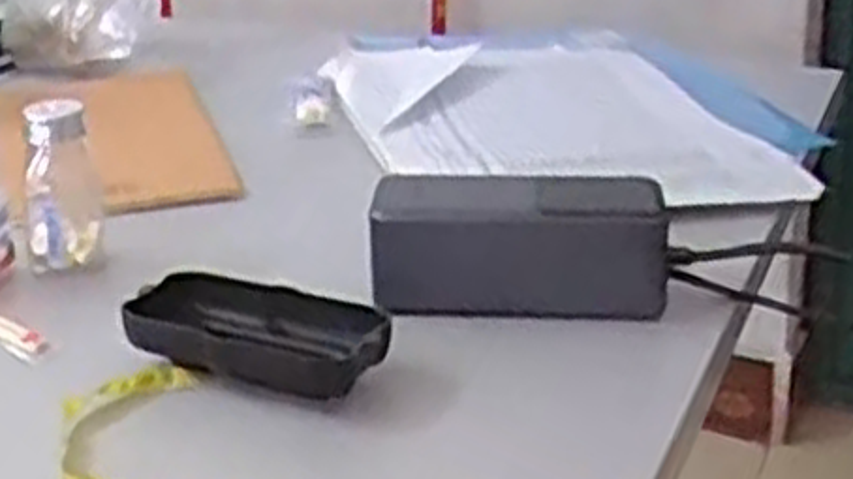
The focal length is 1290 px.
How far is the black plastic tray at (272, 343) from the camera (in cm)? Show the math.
Edge pixels: (127, 300), (382, 362)
Actual size ≈ 10.8 cm
Size in pixels = sqrt((382 - 127)^2 + (362 - 300)^2) = 262 px
Distance = focal length * actual size / size in pixels = 1290 * 10.8 / 262 = 53.2 cm
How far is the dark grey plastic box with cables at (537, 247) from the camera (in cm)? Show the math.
Edge pixels: (369, 245), (668, 249)
Actual size ≈ 13.2 cm
Size in pixels = sqrt((668 - 369)^2 + (249 - 245)^2) = 299 px
Distance = focal length * actual size / size in pixels = 1290 * 13.2 / 299 = 56.9 cm
